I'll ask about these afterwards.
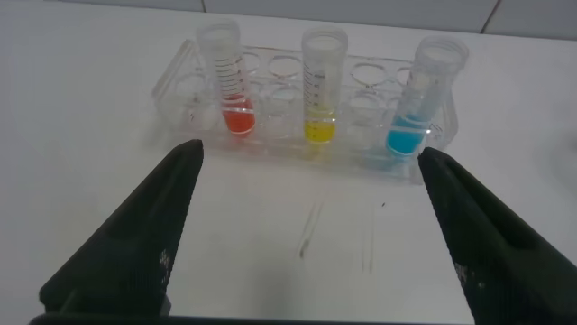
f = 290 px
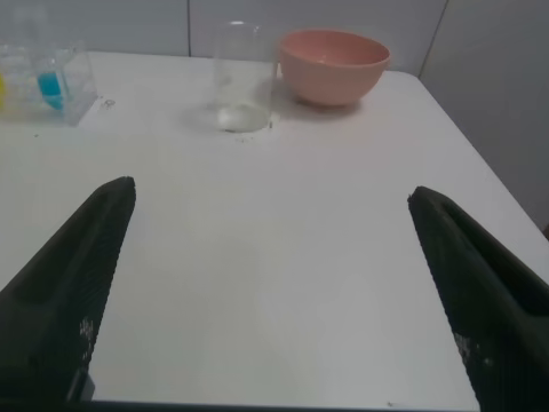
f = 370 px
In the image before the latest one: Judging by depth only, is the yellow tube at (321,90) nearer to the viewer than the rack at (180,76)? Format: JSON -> {"estimate": true}
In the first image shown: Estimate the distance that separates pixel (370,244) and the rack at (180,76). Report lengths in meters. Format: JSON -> {"estimate_m": 0.290}
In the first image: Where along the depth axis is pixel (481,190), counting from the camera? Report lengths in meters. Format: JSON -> {"estimate_m": 0.091}
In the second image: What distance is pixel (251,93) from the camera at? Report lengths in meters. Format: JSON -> {"estimate_m": 0.433}
